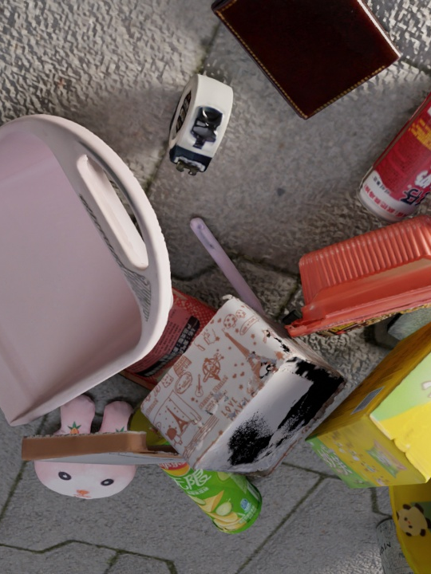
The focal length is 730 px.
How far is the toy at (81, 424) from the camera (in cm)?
87.3
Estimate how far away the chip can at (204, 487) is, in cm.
88.0
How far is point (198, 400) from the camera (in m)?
0.614
